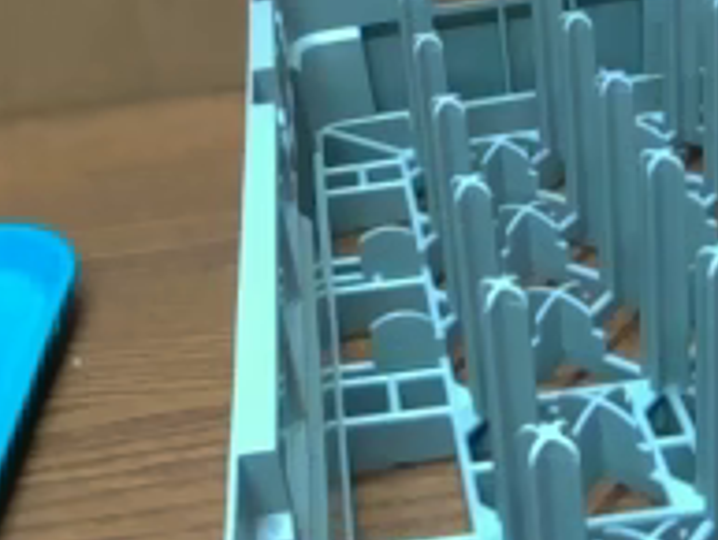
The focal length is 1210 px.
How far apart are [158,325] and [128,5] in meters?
0.230

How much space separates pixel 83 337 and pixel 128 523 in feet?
0.348

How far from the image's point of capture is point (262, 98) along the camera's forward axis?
371 millimetres

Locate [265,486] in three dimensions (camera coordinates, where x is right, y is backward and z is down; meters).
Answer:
(-0.016, -0.213, 0.036)

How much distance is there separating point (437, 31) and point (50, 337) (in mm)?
204

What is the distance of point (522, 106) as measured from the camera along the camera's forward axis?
1.704 feet

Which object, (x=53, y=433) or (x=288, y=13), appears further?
(x=288, y=13)

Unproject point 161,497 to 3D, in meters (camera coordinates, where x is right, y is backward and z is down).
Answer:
(-0.061, -0.379, 0.069)

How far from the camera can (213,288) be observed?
473 millimetres

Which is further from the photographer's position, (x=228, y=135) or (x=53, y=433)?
(x=228, y=135)

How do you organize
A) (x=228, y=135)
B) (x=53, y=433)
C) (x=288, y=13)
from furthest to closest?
(x=228, y=135) > (x=288, y=13) > (x=53, y=433)

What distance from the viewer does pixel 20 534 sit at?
1.223 ft

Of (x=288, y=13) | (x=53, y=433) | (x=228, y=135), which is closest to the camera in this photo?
(x=53, y=433)

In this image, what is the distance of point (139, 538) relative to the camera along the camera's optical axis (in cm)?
36.5

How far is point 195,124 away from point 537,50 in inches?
7.36

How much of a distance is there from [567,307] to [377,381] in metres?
0.065

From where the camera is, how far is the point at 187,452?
39.4cm

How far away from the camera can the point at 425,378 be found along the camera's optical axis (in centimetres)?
37.5

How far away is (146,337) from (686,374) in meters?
0.195

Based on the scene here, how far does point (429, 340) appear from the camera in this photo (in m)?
0.390

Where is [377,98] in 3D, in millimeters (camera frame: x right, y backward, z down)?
(8, -520, -75)

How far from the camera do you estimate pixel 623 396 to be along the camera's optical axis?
0.364 m
